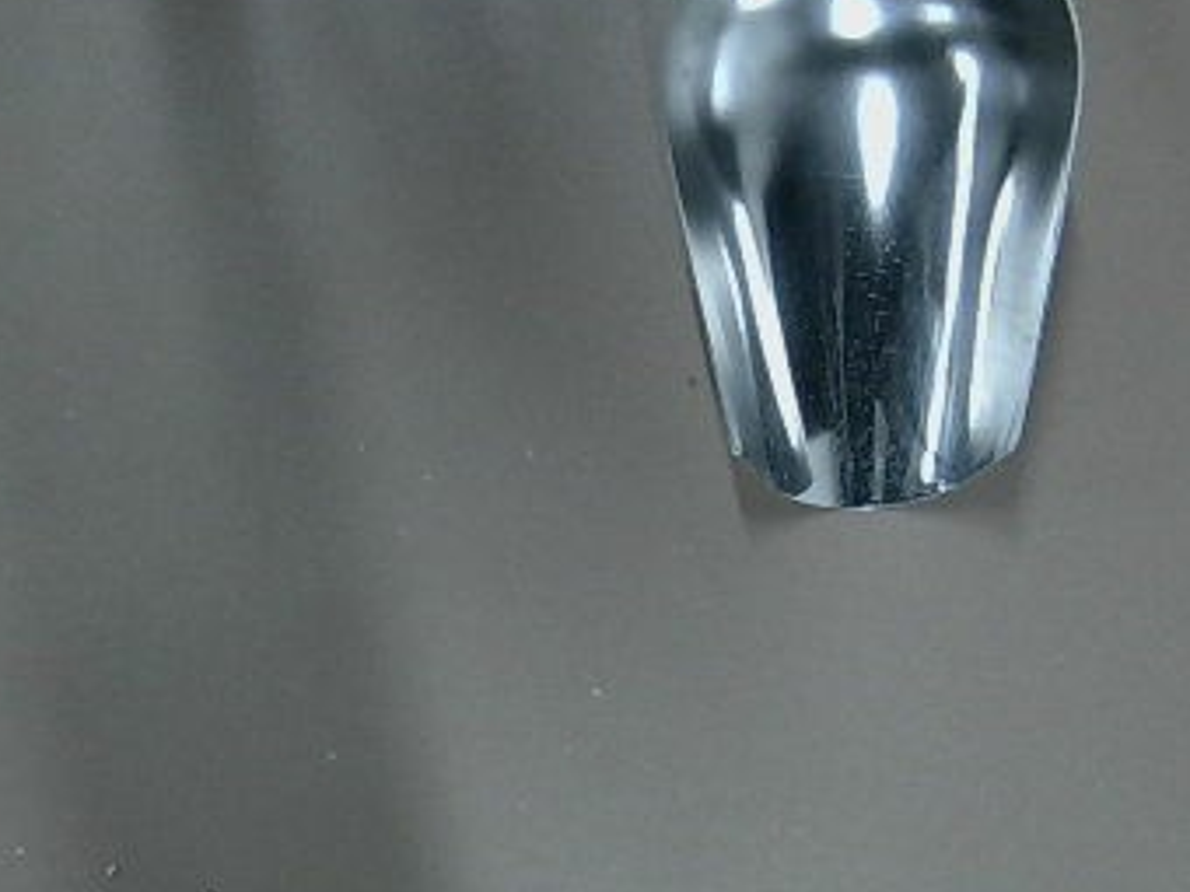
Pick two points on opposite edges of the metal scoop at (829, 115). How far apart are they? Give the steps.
Real size ≈ 9.4 cm
Edge pixels: (670, 115), (1076, 115)
Size in the image = 1076 - 670 = 406 px
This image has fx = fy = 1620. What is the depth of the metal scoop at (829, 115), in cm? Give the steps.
Distance = focal length × real size / size in the image = 1620 × 9.4 / 406 = 37.5 cm
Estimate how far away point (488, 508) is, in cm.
41.8
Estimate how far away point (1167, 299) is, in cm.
40.9
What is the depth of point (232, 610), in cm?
42.1
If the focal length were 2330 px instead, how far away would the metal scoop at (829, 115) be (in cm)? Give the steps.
Distance = focal length × real size / size in the image = 2330 × 9.4 / 406 = 53.9 cm
